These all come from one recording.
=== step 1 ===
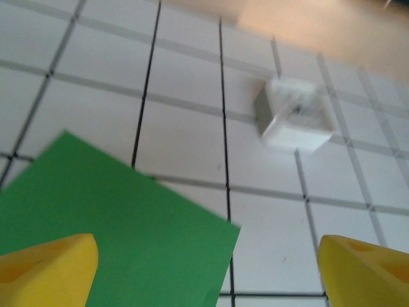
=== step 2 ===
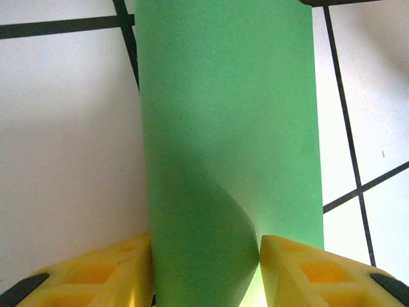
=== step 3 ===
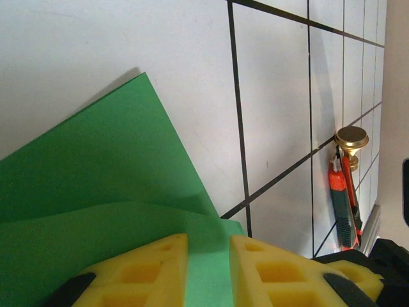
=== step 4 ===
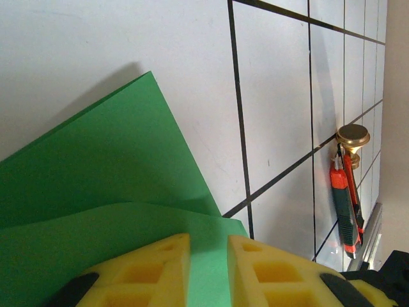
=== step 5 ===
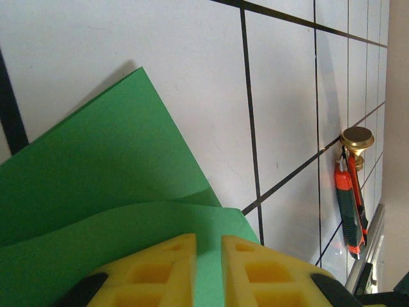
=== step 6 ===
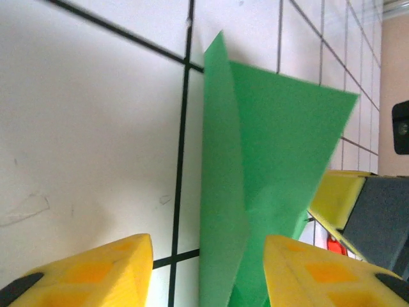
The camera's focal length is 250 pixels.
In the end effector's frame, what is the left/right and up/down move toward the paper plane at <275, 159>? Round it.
3 centimeters to the right; 1 centimeter up
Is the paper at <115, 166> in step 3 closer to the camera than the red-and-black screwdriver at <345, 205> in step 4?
yes
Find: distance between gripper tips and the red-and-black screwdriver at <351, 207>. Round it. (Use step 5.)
23 centimeters
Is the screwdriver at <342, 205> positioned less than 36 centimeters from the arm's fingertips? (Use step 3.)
yes
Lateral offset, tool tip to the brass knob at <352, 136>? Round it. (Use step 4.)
14 centimeters to the right
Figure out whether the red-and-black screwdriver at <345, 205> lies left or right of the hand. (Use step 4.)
right
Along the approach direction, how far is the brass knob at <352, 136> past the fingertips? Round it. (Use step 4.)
15 centimeters
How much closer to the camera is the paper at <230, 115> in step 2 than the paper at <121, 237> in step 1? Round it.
12 centimeters
